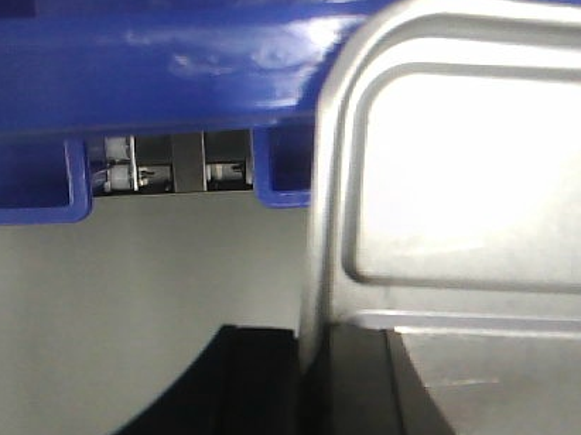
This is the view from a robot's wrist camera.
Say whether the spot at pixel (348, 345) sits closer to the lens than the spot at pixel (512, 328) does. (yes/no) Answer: Yes.
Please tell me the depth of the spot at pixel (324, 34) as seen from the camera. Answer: It's 4.5 inches away.
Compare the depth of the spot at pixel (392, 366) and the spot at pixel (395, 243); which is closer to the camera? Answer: Pretty sure it's the spot at pixel (392, 366).
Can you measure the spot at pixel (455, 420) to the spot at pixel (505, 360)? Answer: Roughly 0.6 inches.
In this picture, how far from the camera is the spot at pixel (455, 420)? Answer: I'd estimate 5.6 inches.
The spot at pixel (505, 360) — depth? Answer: Approximately 5.5 inches.
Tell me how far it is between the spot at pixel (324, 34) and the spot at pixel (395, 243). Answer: Close to 1.6 inches.
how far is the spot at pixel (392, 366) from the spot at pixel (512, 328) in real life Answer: Around 1.8 inches.
